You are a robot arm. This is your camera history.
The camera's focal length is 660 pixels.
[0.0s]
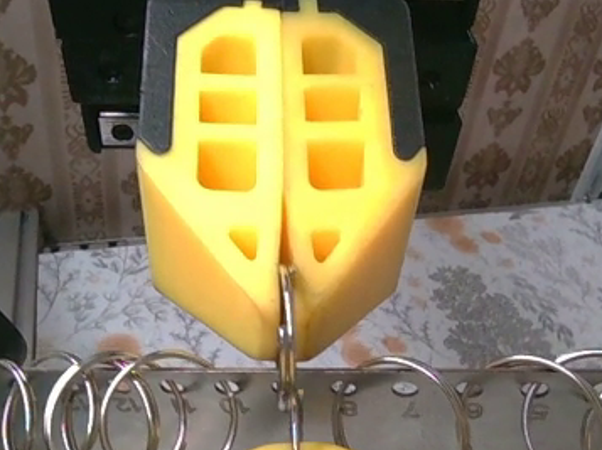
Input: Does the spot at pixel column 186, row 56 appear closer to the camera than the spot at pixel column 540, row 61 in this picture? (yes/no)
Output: yes
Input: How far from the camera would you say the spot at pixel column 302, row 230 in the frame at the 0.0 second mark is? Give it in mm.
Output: ~108mm
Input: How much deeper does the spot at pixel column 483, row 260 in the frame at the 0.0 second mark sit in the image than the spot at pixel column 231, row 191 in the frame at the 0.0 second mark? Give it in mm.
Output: ~608mm
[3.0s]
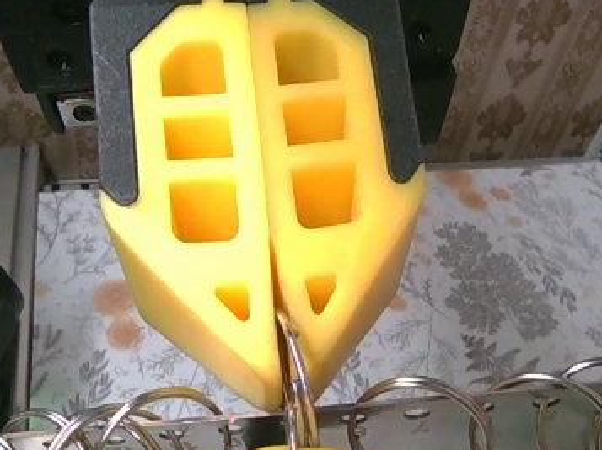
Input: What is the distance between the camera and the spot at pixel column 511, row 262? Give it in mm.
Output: ~667mm
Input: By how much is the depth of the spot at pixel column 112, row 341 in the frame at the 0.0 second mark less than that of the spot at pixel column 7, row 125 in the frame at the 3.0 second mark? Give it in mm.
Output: 91mm
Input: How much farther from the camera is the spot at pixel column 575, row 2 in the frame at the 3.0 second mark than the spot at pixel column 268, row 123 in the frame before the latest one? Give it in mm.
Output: 619mm
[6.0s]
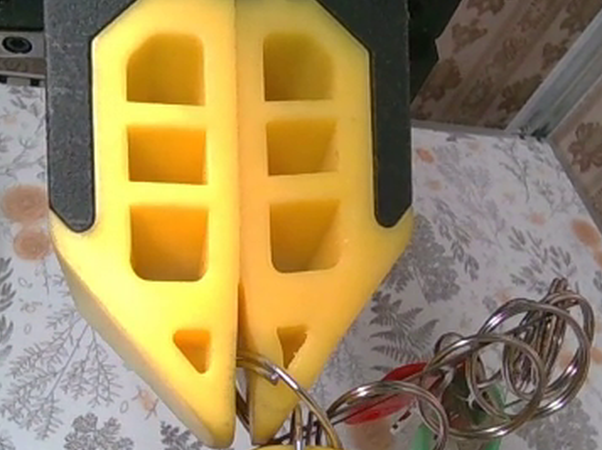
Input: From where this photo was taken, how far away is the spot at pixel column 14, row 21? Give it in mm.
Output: ~121mm
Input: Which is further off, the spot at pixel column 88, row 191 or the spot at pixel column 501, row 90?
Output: the spot at pixel column 501, row 90
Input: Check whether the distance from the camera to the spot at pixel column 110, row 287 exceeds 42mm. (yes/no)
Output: yes
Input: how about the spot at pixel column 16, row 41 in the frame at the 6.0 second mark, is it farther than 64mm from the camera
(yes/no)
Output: yes
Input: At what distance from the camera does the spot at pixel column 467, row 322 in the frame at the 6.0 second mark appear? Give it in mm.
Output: ~623mm
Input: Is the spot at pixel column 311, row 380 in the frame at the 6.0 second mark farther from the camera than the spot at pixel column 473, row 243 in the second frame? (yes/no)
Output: no
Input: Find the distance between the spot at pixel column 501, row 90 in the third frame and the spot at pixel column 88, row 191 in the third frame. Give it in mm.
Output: ~867mm
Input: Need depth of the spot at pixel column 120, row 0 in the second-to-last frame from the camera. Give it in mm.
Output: ~108mm
